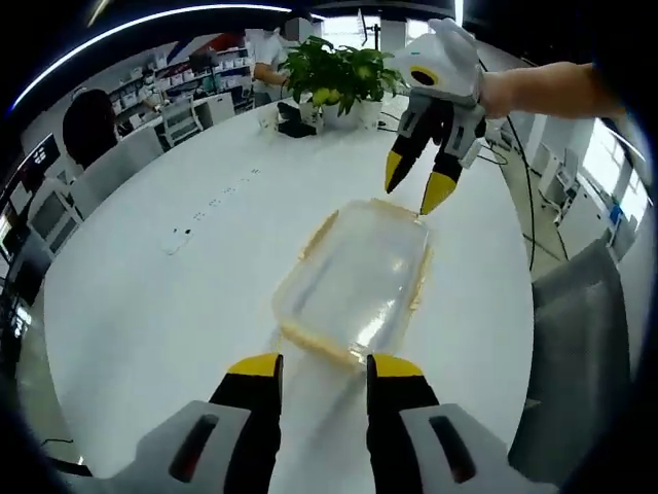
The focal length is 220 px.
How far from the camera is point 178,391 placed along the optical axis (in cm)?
16.8

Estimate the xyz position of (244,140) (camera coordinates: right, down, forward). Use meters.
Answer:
(-0.262, -0.369, 0.597)

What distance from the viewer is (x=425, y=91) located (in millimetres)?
162

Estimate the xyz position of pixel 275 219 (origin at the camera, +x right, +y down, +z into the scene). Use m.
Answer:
(-0.081, -0.057, 0.340)

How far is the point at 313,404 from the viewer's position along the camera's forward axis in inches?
6.87

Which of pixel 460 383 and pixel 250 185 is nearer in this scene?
pixel 460 383

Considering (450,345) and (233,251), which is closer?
(450,345)

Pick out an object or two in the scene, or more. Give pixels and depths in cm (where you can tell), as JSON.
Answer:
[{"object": "potted plant", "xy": [339, 72], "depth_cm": 44.5}, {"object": "clear plastic food container", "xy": [355, 280]}, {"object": "white round table", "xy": [154, 298], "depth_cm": 24.3}]

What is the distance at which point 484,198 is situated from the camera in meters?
0.40

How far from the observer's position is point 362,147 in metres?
0.52

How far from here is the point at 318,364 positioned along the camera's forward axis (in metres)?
0.20

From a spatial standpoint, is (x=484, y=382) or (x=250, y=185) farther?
(x=250, y=185)

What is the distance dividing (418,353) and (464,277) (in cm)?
13.6

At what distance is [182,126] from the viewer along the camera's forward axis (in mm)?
2029

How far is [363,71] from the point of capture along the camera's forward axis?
1.419 feet

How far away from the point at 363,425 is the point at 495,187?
611 millimetres

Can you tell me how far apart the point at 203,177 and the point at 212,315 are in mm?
381

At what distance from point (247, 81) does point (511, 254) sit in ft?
19.48
